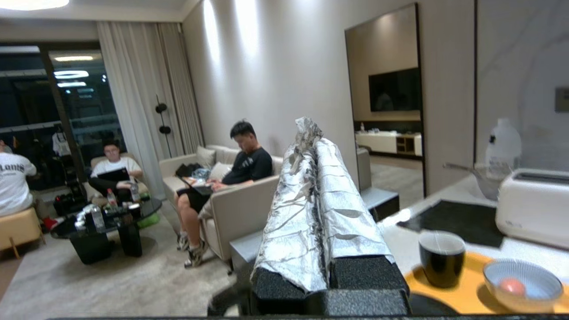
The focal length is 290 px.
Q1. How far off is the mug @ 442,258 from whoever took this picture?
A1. Somewhere near 597 mm.

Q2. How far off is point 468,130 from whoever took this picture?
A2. Somewhere near 1342 mm.

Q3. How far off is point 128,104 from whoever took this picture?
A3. Somewhere near 4223 mm.

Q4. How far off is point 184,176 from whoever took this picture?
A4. Somewhere near 4124 mm.

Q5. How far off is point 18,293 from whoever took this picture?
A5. Somewhere near 2541 mm.

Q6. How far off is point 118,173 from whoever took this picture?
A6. Somewhere near 3589 mm.

